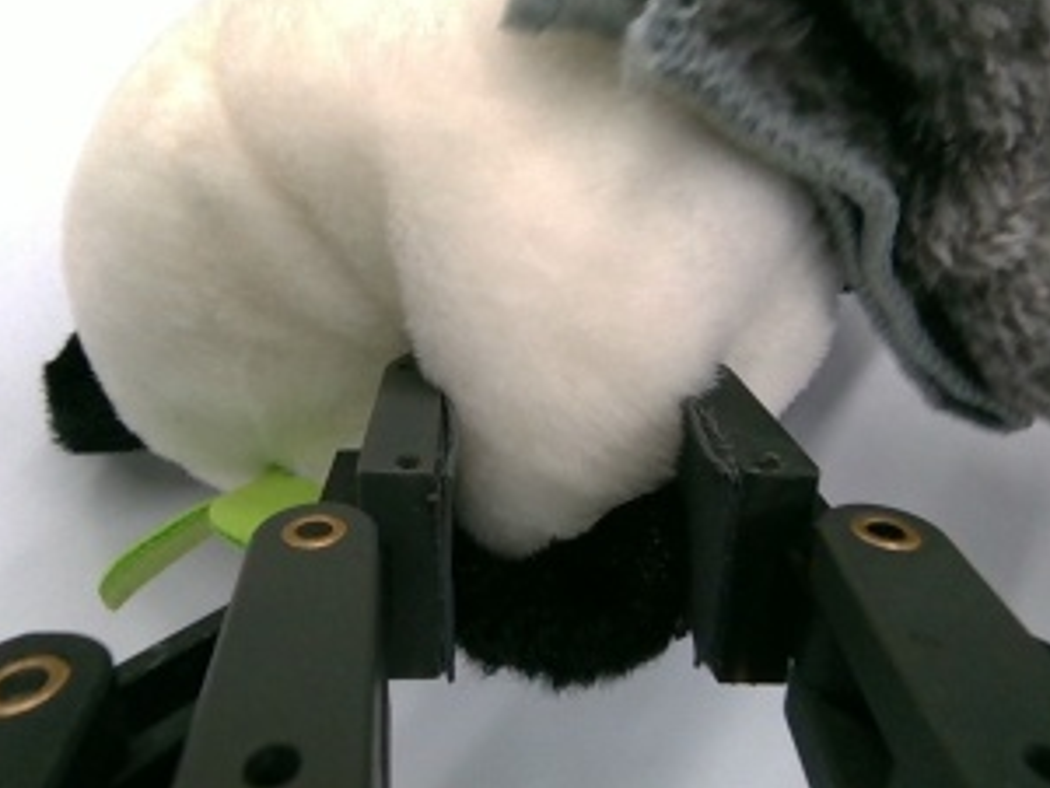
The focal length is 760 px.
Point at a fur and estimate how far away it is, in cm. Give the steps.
Pixel: (386, 180)
Endpoints: (147, 52), (671, 473)
Size in the image = sqrt((671 - 147)**2 + (473 - 52)**2) = 672 px
True size ~ 8.2 cm
Distance from the camera = focal length * true size / size in the image = 760 * 8.2 / 672 = 9.3 cm
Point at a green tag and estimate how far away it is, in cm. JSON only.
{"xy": [232, 516], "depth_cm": 11.9}
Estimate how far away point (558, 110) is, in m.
0.088
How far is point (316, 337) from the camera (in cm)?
10.2
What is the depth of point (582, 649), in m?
0.089
